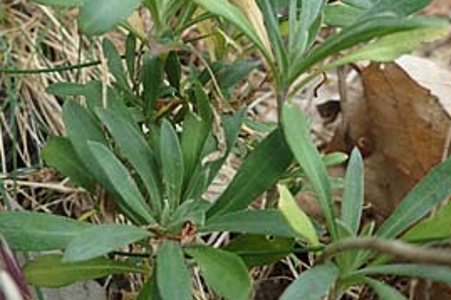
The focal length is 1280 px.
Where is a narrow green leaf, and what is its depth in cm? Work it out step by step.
Pixel: (359, 37)
Endpoints: (292, 72), (438, 20)
Apparent span = √((438 - 292)² + (72 - 20)²) = 155 px
Real span ≈ 4.0 cm
Depth = focal length × real span / apparent span = 1280 × 4.0 / 155 = 33.0 cm
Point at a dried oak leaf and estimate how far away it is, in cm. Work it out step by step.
Pixel: (394, 128)
Endpoints: (384, 217), (403, 57)
Apparent span = √((403 - 384)² + (217 - 57)²) = 161 px
Real span ≈ 5.8 cm
Depth = focal length × real span / apparent span = 1280 × 5.8 / 161 = 46.1 cm
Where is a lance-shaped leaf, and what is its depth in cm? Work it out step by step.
Pixel: (311, 161)
Endpoints: (287, 104), (337, 237)
Apparent span = √((337 - 287)² + (237 - 104)²) = 142 px
Real span ≈ 3.7 cm
Depth = focal length × real span / apparent span = 1280 × 3.7 / 142 = 33.4 cm
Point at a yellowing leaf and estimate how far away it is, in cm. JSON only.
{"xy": [243, 2], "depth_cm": 36.0}
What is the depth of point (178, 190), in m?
0.357
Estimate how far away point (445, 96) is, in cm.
45.5
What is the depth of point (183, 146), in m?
0.361
